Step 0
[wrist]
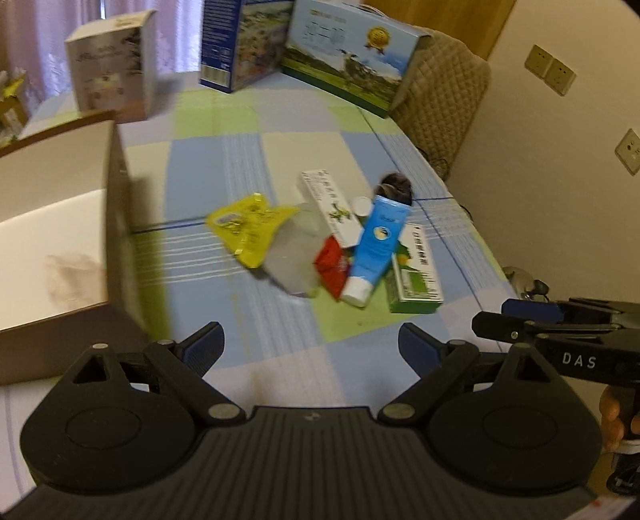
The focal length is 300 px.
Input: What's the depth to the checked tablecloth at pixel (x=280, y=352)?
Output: 26.6 cm.
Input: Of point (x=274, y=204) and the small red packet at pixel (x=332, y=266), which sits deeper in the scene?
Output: Point (x=274, y=204).
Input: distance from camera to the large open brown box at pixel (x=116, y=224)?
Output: 20.7 cm.
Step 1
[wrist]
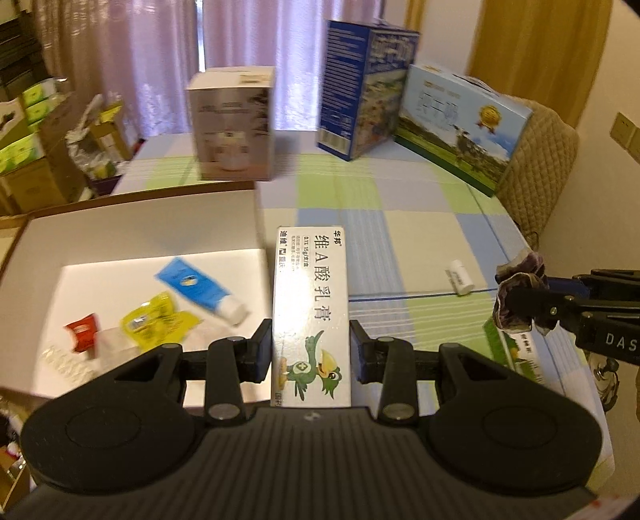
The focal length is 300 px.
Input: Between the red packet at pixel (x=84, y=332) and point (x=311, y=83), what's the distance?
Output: 140.6 cm.
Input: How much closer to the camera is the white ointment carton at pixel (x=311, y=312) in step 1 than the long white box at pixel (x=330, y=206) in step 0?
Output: 23.0 cm.
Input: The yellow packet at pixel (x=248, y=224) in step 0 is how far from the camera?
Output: 31.0 cm.
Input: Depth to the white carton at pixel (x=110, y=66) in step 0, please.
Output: 30.5 cm.
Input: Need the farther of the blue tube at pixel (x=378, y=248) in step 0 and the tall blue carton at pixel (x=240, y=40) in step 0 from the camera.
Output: The tall blue carton.
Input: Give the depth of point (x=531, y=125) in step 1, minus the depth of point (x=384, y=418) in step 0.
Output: 53.2 cm.
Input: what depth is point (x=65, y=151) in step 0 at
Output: 24.4 cm.
